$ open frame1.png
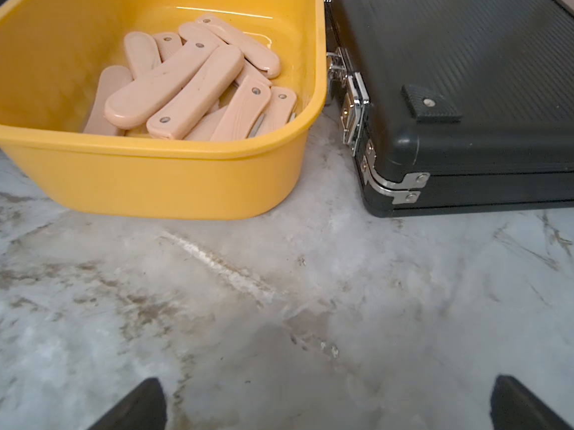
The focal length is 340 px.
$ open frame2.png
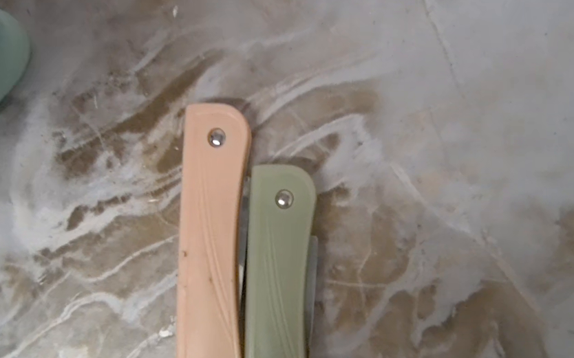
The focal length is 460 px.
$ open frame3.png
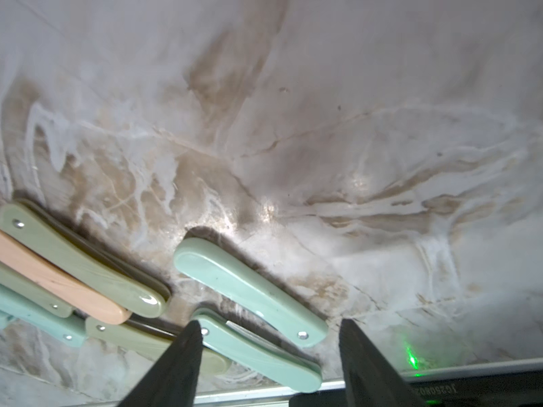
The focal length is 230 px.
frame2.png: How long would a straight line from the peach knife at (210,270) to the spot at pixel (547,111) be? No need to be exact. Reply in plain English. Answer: My estimate is 12 centimeters.
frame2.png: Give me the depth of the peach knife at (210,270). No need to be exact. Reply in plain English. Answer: I'd say 15 centimeters.
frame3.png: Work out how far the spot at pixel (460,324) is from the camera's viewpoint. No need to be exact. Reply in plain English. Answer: Approximately 13 centimeters.
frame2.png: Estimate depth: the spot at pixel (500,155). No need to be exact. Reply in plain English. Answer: Estimated at 15 centimeters.
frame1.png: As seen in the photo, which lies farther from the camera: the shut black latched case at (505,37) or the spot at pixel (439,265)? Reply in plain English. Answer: The shut black latched case at (505,37), by depth.
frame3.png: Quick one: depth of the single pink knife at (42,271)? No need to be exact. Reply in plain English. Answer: Roughly 13 centimeters from the viewpoint.
